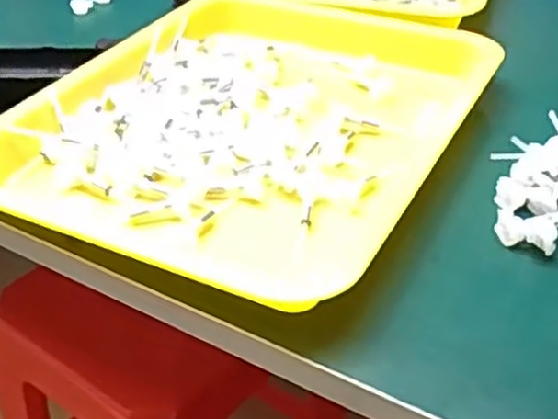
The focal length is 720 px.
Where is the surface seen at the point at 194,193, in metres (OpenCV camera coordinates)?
(-0.049, -0.009, 0.423)

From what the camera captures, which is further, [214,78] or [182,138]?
[214,78]

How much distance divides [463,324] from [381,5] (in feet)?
1.193

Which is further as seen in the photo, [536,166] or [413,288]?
[536,166]

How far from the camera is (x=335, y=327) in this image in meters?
0.354

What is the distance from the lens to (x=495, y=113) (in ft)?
1.683

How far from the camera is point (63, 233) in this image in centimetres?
40.3

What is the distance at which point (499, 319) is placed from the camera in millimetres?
355

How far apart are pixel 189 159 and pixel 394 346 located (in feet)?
0.587

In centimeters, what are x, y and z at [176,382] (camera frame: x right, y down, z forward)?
(-9.2, 15.6, 64.8)

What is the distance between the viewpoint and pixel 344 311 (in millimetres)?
363

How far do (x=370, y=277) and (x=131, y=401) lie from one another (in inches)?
13.91

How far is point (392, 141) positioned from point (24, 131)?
9.33 inches

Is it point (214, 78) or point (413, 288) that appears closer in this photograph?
point (413, 288)

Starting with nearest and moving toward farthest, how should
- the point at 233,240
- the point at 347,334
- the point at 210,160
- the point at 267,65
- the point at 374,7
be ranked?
1. the point at 347,334
2. the point at 233,240
3. the point at 210,160
4. the point at 267,65
5. the point at 374,7

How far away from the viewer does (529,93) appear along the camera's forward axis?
0.535 metres

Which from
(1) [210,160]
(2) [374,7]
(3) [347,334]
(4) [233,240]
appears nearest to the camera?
(3) [347,334]

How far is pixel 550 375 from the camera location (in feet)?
1.065

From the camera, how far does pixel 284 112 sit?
49.9cm

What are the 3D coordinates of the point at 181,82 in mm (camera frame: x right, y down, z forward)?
(-70, -92, 526)

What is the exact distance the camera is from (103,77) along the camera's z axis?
50.5 cm

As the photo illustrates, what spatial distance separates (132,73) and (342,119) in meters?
0.153

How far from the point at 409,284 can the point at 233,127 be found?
0.552 feet
